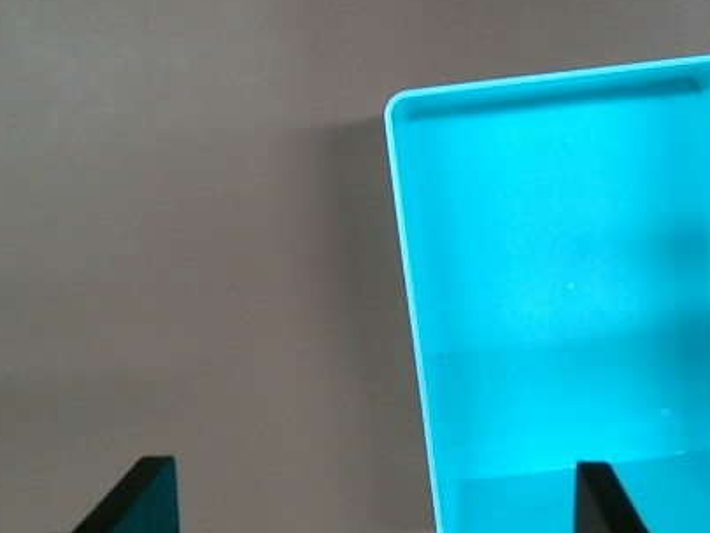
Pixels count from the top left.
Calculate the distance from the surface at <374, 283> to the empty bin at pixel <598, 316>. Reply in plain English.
The distance is about 17.4 centimetres.

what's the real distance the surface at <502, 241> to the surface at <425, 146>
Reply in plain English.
The distance is about 9.2 centimetres.

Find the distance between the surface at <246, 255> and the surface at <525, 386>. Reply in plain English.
I'd say 23.7 centimetres.

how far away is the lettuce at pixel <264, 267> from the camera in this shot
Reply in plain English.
I'd need a view that shows the lettuce, and this one doesn't.

